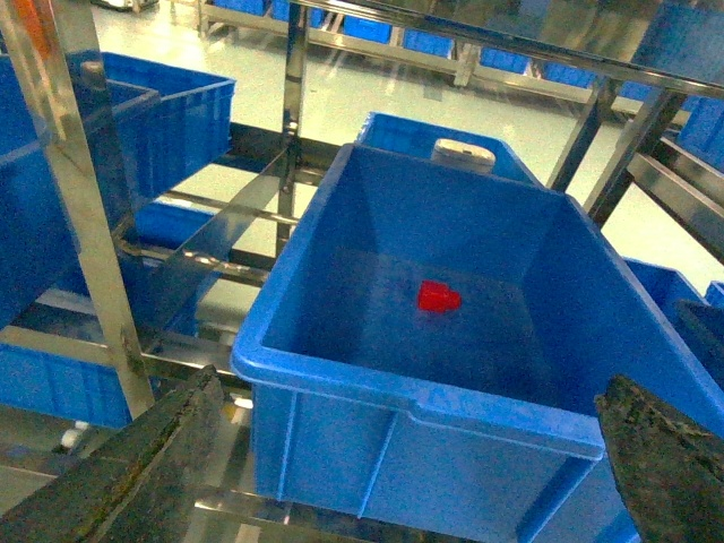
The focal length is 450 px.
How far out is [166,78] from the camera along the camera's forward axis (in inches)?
41.36

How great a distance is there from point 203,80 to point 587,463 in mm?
1093

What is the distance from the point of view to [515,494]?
0.323 m

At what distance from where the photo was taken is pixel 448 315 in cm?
65.6

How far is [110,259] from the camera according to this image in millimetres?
398

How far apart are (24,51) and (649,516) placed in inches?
15.17

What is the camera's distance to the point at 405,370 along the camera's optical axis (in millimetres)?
553

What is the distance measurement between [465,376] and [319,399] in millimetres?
318

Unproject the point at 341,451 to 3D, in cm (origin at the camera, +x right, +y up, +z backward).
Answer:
(-2.1, -12.1, -31.6)

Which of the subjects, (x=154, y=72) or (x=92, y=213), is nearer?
(x=92, y=213)

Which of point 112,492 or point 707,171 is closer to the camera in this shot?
point 112,492

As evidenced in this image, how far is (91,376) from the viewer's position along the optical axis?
75.6 centimetres

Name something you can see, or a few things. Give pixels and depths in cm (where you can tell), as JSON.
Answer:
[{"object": "steel rack post", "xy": [85, 204], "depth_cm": 36.0}, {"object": "red block", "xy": [437, 296], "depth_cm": 64.0}, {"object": "blue bin", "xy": [306, 306]}]

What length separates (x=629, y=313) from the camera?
0.449 meters

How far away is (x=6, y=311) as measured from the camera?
46.6 centimetres

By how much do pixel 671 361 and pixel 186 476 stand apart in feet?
1.344

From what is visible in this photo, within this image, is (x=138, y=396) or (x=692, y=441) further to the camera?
(x=138, y=396)

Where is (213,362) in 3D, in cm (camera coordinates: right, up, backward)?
(-17.4, -9.2, -49.7)
